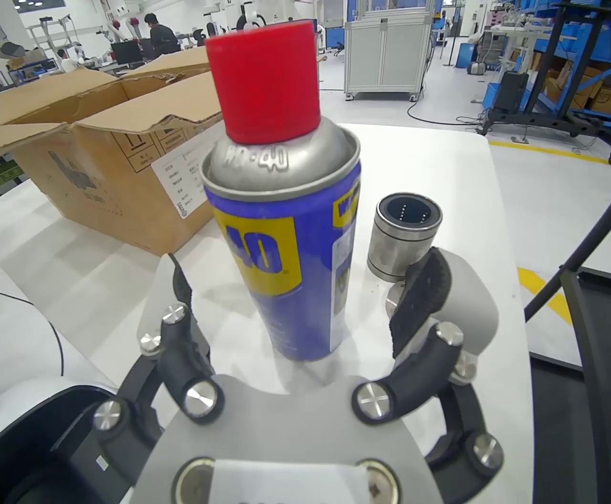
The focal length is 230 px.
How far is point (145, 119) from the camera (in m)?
0.14
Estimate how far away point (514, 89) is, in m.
1.66
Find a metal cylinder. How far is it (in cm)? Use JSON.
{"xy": [403, 234], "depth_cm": 17.8}
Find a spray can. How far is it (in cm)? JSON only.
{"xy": [286, 239], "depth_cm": 8.3}
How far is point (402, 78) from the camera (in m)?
2.72
